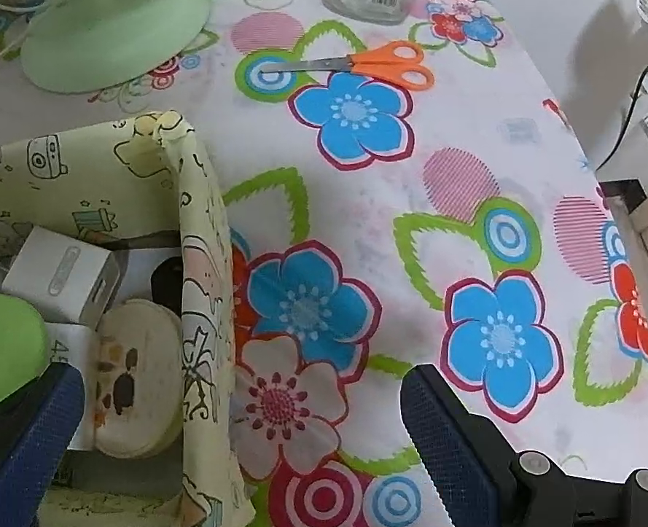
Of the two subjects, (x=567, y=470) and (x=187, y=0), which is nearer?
(x=567, y=470)

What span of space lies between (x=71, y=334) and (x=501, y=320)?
222 mm

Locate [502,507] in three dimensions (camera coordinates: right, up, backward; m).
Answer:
(0.035, -0.045, -0.070)

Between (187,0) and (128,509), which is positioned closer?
(128,509)

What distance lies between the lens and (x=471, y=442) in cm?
8.7

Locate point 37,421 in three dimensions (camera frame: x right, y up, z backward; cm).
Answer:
(-6.0, -3.5, -7.8)

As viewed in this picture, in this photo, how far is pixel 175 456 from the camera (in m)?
0.192

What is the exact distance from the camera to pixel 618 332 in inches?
9.66

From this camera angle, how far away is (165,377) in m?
0.170

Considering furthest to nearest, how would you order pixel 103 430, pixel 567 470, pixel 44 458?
pixel 567 470
pixel 103 430
pixel 44 458

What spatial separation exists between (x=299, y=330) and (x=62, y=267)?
4.81 inches

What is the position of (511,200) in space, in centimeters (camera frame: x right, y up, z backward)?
(12.4, 3.9, -27.4)

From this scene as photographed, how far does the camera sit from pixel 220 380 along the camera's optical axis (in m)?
0.142

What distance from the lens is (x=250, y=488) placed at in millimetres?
199

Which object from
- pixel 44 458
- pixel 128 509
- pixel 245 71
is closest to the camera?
pixel 44 458

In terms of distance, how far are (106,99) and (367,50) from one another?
0.200 m

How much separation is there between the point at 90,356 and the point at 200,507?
0.324 feet

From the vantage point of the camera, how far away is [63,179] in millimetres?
165

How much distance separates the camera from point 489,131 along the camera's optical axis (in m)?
0.295

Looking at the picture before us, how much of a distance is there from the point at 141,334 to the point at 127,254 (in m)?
0.064

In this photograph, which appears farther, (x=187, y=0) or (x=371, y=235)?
(x=187, y=0)

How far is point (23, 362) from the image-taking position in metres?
0.137
